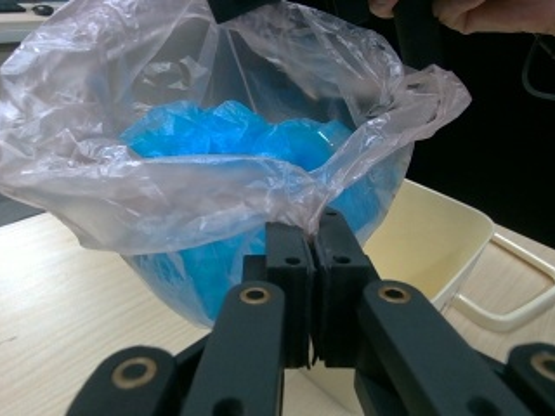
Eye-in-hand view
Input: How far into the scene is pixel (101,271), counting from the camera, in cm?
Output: Approximately 43.6 cm.
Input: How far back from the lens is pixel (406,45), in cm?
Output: Approximately 23.7 cm.
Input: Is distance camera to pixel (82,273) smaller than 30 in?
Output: Yes.
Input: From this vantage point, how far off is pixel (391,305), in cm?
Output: Approximately 6.8 cm.
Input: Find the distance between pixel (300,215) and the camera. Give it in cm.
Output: Approximately 11.3 cm.
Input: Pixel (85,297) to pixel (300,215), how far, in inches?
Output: Approximately 14.6 in.
